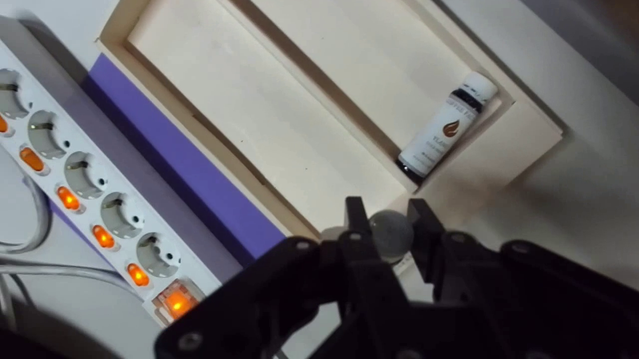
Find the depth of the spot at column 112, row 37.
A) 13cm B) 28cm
B

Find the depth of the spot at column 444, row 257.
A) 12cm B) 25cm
A

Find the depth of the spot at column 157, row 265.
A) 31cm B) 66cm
A

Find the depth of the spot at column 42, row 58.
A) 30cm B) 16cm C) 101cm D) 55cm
A

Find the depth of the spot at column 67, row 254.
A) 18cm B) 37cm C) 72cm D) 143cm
B

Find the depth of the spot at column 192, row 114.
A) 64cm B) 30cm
B

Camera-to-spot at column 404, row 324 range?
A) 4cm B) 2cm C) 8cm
C

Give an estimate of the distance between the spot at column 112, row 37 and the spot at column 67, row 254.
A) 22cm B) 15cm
A

